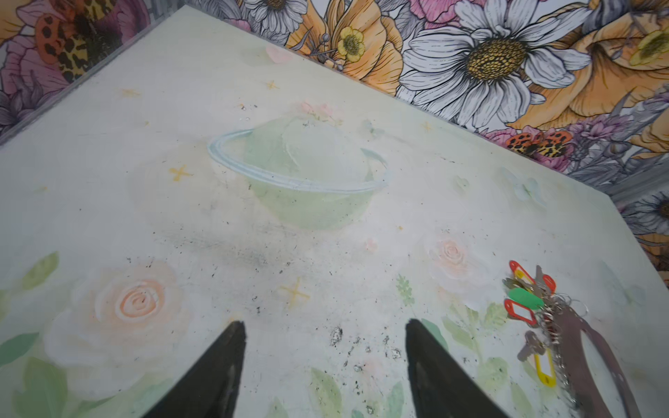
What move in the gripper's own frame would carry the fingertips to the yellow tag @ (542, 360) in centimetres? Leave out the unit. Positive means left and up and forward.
(-28.8, -22.7, 12.4)

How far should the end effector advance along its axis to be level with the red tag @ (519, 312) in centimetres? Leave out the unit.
16.9

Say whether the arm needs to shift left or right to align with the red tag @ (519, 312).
right

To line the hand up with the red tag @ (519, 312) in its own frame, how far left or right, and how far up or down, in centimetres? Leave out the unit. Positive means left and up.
(-28.1, -19.7)

